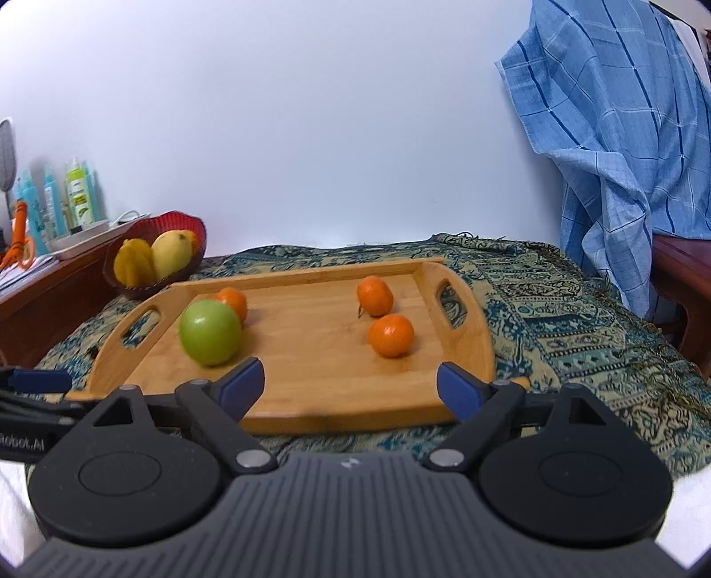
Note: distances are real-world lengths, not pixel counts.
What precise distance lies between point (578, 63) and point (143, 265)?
89.3 centimetres

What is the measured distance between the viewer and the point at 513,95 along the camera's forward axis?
534 millimetres

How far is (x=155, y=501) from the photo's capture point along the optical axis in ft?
0.128

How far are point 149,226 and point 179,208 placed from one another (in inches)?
5.37

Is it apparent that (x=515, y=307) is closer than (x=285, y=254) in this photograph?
Yes

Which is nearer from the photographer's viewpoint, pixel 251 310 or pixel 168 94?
pixel 251 310

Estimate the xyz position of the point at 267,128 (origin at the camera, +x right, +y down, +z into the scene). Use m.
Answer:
(-0.183, -0.338, 0.655)

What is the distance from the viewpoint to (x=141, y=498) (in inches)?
1.53

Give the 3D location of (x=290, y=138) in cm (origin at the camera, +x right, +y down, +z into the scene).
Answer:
(-13.1, -31.4, 66.1)

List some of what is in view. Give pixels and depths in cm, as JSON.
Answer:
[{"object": "green apple", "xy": [210, 332], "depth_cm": 26.5}, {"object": "wooden tray", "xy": [311, 391], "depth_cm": 24.4}, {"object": "red bowl", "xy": [133, 291], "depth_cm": 48.9}]

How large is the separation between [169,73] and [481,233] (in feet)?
2.791

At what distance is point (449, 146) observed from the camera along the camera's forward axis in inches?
25.30

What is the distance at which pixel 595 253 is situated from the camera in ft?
1.608

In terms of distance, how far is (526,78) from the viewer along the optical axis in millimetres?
523

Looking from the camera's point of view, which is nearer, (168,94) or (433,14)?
(433,14)

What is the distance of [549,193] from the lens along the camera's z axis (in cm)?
65.4

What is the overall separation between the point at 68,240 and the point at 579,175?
1068mm

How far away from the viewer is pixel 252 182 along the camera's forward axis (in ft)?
2.310
